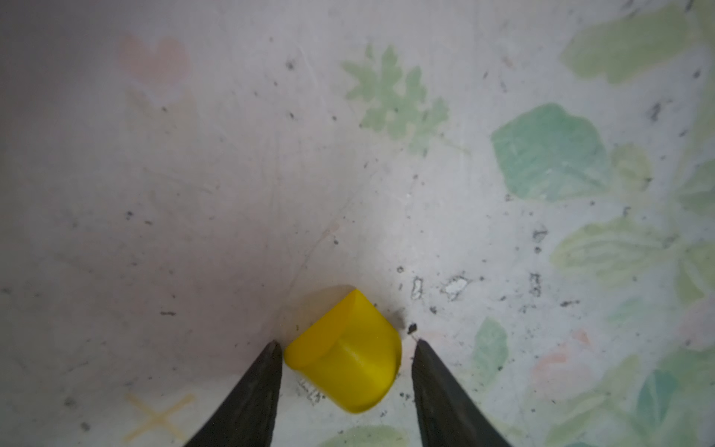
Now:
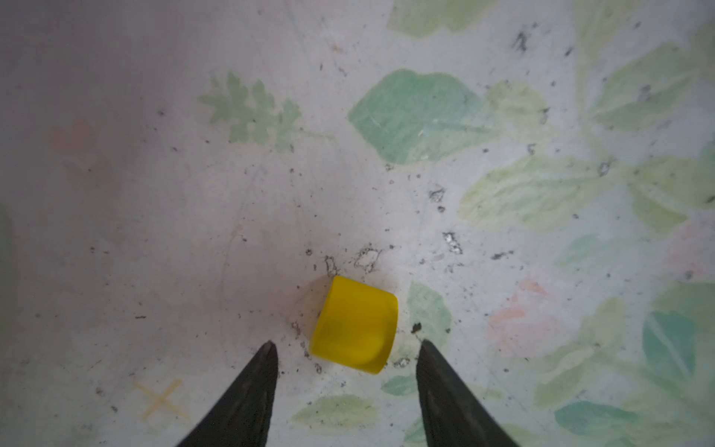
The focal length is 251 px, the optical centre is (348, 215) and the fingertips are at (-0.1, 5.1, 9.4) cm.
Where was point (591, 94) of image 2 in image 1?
[684, 175]
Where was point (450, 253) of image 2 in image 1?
[529, 294]
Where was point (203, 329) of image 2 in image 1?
[247, 337]
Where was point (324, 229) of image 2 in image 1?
[425, 248]
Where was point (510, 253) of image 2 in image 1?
[576, 302]
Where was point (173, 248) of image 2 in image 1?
[244, 235]
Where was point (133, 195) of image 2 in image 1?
[215, 158]
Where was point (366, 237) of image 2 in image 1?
[462, 264]
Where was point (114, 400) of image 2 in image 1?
[89, 415]
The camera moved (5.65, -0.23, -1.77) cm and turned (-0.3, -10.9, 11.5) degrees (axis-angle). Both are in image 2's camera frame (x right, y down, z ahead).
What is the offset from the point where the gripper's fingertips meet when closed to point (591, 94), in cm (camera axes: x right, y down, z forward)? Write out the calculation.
Match in image 1: (684, 175)
Lens distortion: small
Without the rotation = (684, 175) rotated by (0.3, 10.9, -11.5) degrees = (843, 62)
Parallax in x = 843 − 591 = 252 px
Pixels from centre = 843 − 348 = 495 px
Depth = (focal length × move right − pixels from centre × move ahead) / parallax = (251 × 5.65 − 495 × (-1.77)) / 252 = (1418.15 − (-876.15)) / 252 = 2294.3 / 252 = 9.1 cm
Right of the camera ≈ 8.9 cm
Down from the camera ≈ -4.1 cm
From the fingertips = (right, down, depth) − fingertips = (8.9, -4.1, 9.1) − (-0.1, 5.1, 9.4) = (9.0, -9.2, -0.3) cm
Between the fingers? no
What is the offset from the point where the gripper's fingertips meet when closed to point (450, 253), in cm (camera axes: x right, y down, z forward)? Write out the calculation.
Match in image 1: (529, 294)
Lens distortion: small
Without the rotation = (529, 294) rotated by (0.3, 10.9, -11.5) degrees = (629, 257)
Parallax in x = 629 − 450 = 179 px
Pixels from centre = 629 − 348 = 281 px
Depth = (focal length × move right − pixels from centre × move ahead) / parallax = (251 × 5.65 − 281 × (-1.77)) / 179 = (1418.15 − (-497.37)) / 179 = 1915.52 / 179 = 10.7 cm
Right of the camera = (x − centre x) × depth / focal length = (450 − 348) × 10.7 / 251 = 4.3 cm
Down from the camera = (y − centre y) × depth / focal length = (253 − 215) × 10.7 / 251 = 1.6 cm
From the fingertips = (right, down, depth) − fingertips = (4.3, 1.6, 10.7) − (-0.1, 5.1, 9.4) = (4.4, -3.5, 1.3) cm
Between the fingers? no
